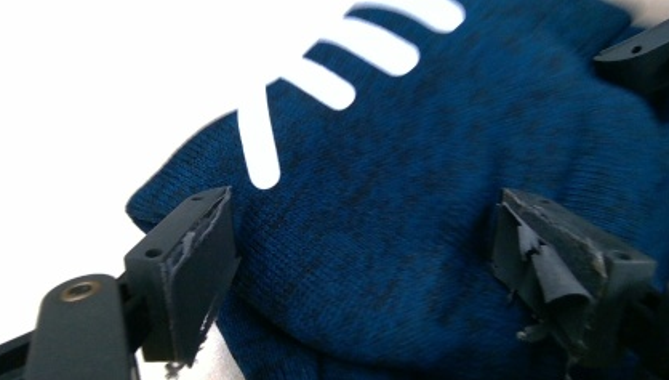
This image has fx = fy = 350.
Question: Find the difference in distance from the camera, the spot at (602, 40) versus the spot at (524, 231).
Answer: It's 6.8 cm deeper.

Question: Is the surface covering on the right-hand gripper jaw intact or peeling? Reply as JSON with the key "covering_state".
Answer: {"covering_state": "peeling"}

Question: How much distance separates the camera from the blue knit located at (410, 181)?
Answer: The blue knit located at (410, 181) sits about 12.7 cm away.

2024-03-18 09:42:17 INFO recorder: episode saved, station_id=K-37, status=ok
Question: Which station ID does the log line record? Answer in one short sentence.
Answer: The station ID is K-37.

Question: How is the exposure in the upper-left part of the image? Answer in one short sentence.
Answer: It is so bright that it looks almost pure white, with no visible detail.

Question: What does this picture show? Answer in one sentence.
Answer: It is a close-up of dark blue knit fabric with rounded white strips over its upper-left edge.

